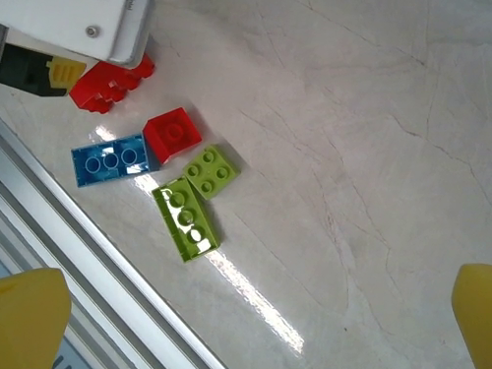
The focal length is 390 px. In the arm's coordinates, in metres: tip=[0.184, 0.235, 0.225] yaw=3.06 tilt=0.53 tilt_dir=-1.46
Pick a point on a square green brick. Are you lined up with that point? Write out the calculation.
Square green brick: pixel (211, 171)
Going straight down, the gripper lands at: (289, 201)
Gap right in the picture ≈ -0.059 m
Gap up in the picture ≈ 0.025 m
Picture right, in the arm's axes = (cos(yaw), sin(yaw)) = (cos(3.06), sin(3.06)) = (-0.997, 0.082)
Picture up, in the arm's axes = (-sin(yaw), cos(yaw)) = (-0.082, -0.997)
Move = gap right * picture right + gap up * picture up = -0.059 * (-0.997, 0.082) + 0.025 * (-0.082, -0.997) = (0.057, -0.030) m
New position = tip + move = (0.184, 0.235) + (0.057, -0.030) = (0.241, 0.205) m
Distance to move = sqrt(0.057^2 + (-0.030)^2) = 0.064 m
Lined up (within 0.02 m)? 0.064 >= 0.02, so no
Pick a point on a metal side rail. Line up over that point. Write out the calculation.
Metal side rail: pixel (125, 331)
Going straight down, the gripper lands at: (289, 201)
Gap right in the picture ≈ -0.142 m
Gap up in the picture ≈ -0.110 m
Picture right, in the arm's axes = (cos(yaw), sin(yaw)) = (cos(3.06), sin(3.06)) = (-0.997, 0.082)
Picture up, in the arm's axes = (-sin(yaw), cos(yaw)) = (-0.082, -0.997)
Move = gap right * picture right + gap up * picture up = -0.142 * (-0.997, 0.082) + (-0.110) * (-0.082, -0.997) = (0.151, 0.098) m
New position = tip + move = (0.184, 0.235) + (0.151, 0.098) = (0.335, 0.333) m
Distance to move = sqrt(0.151^2 + 0.098^2) = 0.180 m
Lined up to begin with (within 0.02 m)? 0.180 >= 0.02, so no
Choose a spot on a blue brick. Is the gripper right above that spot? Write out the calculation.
Blue brick: pixel (125, 156)
Going straight down, the gripper lands at: (289, 201)
Gap right in the picture ≈ -0.128 m
Gap up in the picture ≈ 0.038 m
Picture right, in the arm's axes = (cos(yaw), sin(yaw)) = (cos(3.06), sin(3.06)) = (-0.997, 0.082)
Picture up, in the arm's axes = (-sin(yaw), cos(yaw)) = (-0.082, -0.997)
Move = gap right * picture right + gap up * picture up = -0.128 * (-0.997, 0.082) + 0.038 * (-0.082, -0.997) = (0.125, -0.048) m
New position = tip + move = (0.184, 0.235) + (0.125, -0.048) = (0.309, 0.187) m
Distance to move = sqrt(0.125^2 + (-0.048)^2) = 0.134 m
Lined up (within 0.02 m)? 0.134 >= 0.02, so no
